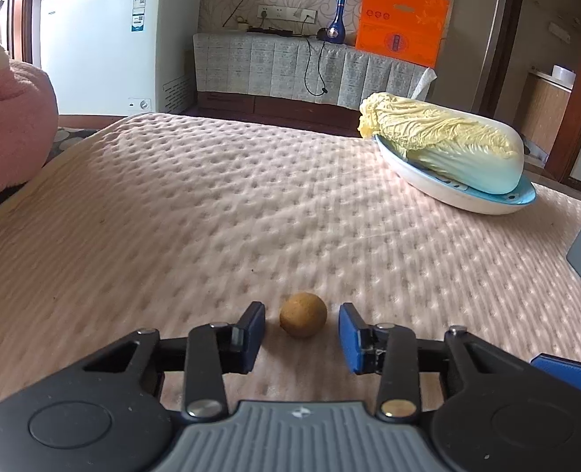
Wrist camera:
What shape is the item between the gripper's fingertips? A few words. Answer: Round, like a ball
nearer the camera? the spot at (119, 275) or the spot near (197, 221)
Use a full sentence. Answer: Looking at the spot at (119, 275) and the spot near (197, 221), the camera sits closer to the spot at (119, 275).
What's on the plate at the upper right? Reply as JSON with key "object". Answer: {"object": "napa cabbage"}
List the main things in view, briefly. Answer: Black gripper, small brown ball, cabbage, plate, orange box, beige surface
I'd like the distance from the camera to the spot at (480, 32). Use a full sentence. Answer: From where the picture was taken, the spot at (480, 32) is about 1.470 m away.
